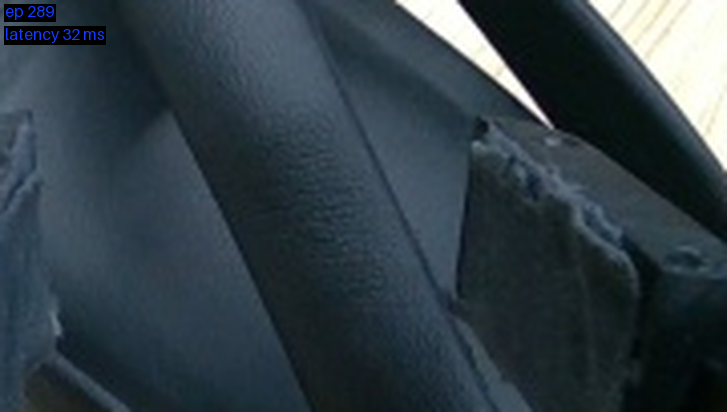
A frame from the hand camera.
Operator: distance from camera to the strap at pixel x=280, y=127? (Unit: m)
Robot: 0.124 metres
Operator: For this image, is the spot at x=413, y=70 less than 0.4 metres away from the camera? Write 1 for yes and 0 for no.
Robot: 1
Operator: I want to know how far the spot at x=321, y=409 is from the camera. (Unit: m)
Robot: 0.129 metres
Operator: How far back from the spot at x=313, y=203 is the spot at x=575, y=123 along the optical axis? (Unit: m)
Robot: 0.055 metres
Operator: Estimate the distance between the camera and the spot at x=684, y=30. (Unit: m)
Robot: 0.255 metres
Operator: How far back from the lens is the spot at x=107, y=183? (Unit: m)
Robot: 0.154 metres
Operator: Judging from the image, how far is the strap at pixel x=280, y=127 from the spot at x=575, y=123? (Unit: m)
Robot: 0.076 metres
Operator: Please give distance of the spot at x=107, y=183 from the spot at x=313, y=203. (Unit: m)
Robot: 0.049 metres
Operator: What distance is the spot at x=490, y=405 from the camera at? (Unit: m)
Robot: 0.129 metres
